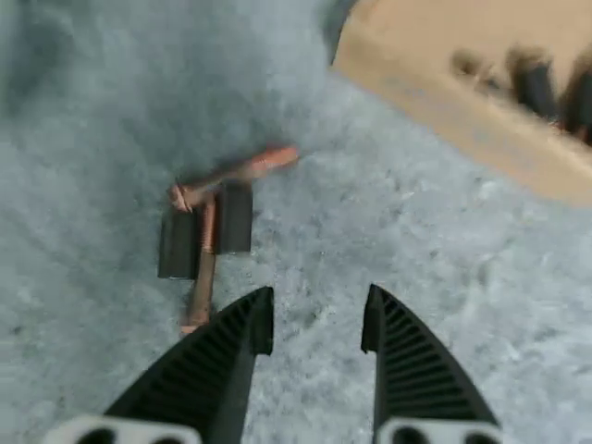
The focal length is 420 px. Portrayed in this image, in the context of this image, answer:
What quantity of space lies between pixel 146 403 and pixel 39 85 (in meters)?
0.224

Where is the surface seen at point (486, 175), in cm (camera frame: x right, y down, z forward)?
(10.3, -2.7, 24.0)

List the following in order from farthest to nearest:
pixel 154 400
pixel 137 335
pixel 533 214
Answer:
pixel 533 214 > pixel 137 335 > pixel 154 400

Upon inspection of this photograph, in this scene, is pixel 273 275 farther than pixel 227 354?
Yes

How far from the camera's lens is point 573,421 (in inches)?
8.71

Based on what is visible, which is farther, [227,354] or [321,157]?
[321,157]

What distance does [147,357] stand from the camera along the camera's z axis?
0.214 m

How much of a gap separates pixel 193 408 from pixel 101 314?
162mm

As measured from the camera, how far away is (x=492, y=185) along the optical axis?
0.784 ft

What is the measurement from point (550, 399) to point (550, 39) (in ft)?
0.691

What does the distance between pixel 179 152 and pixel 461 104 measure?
0.148 m

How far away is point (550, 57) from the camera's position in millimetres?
254

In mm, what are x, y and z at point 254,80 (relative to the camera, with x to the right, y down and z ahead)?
(-30, -82, 240)

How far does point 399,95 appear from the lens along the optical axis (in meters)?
0.223

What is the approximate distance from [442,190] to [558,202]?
0.067 meters

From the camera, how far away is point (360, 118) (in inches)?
9.47

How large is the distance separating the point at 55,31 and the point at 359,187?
0.194 m

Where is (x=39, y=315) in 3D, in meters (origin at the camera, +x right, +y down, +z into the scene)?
(-0.137, 0.048, 0.213)

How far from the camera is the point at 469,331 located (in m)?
0.225

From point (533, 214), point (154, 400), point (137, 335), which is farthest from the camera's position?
point (533, 214)

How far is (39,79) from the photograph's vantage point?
232mm

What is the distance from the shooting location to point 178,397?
0.080m
